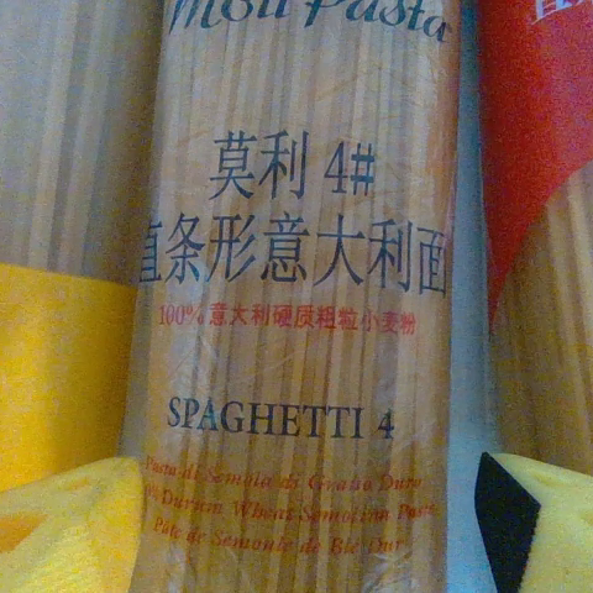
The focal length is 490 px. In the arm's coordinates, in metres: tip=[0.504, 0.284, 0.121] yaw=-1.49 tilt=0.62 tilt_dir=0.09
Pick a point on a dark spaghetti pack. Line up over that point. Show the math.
Dark spaghetti pack: pixel (298, 284)
Going straight down, the gripper lands at: (310, 481)
Error right in the picture ≈ -0.002 m
Error up in the picture ≈ 0.038 m
Picture right, in the arm's axes = (cos(yaw), sin(yaw)) = (cos(-1.49), sin(-1.49)) = (0.081, -0.997)
Picture up, in the arm's axes = (-sin(yaw), cos(yaw)) = (0.997, 0.081)
Move = error right · picture right + error up · picture up = -0.002 · (0.081, -0.997) + 0.038 · (0.997, 0.081) = (0.038, 0.005) m
Goal = tip + move = (0.504, 0.284) + (0.038, 0.005) = (0.542, 0.289) m
Length of the move = √(0.038² + 0.005²) = 0.038 m
Already lined up (within 0.02 m)? 0.038 ≥ 0.02, so no
